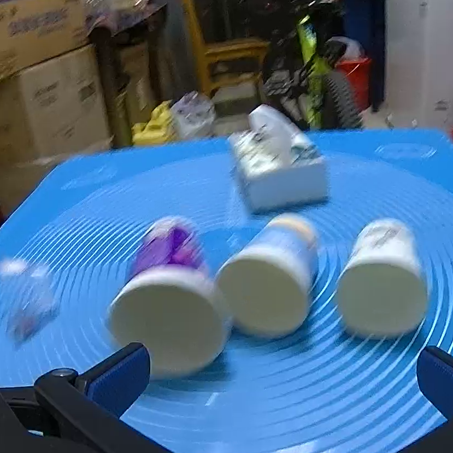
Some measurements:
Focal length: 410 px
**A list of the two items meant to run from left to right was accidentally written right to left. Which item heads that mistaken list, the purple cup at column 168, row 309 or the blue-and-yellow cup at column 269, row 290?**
the blue-and-yellow cup

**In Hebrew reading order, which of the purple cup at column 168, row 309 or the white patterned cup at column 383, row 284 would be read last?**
the purple cup

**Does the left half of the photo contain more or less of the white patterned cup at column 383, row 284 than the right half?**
less

